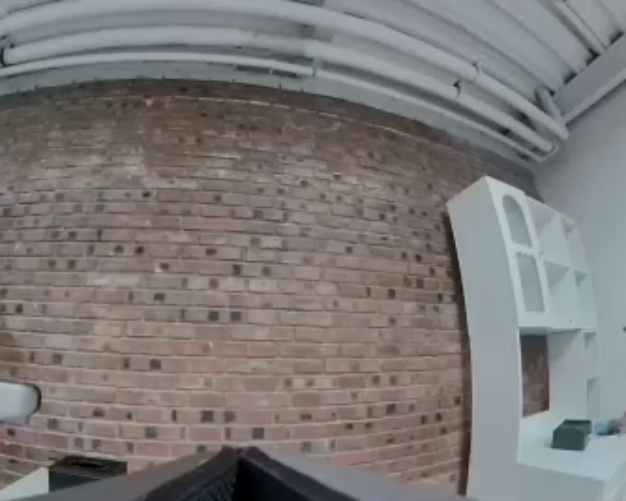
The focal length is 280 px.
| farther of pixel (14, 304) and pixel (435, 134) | pixel (435, 134) |
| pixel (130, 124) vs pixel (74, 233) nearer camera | pixel (74, 233) |
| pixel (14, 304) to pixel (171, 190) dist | 77 cm |
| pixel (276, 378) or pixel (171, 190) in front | pixel (276, 378) |
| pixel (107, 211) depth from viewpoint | 92 cm |
